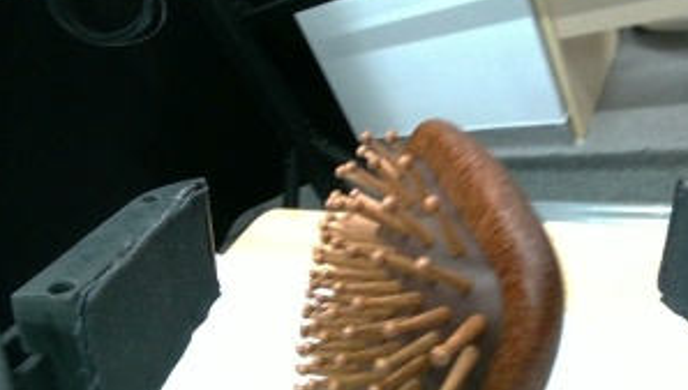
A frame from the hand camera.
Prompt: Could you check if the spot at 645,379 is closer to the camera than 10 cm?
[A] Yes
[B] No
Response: [B] No

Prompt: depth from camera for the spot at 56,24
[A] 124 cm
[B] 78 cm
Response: [A] 124 cm

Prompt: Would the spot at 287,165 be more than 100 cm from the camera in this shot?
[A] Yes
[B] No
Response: [A] Yes

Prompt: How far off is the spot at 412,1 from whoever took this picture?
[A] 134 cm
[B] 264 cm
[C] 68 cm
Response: [A] 134 cm

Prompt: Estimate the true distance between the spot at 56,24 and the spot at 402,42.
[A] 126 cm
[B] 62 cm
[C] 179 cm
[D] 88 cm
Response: [D] 88 cm

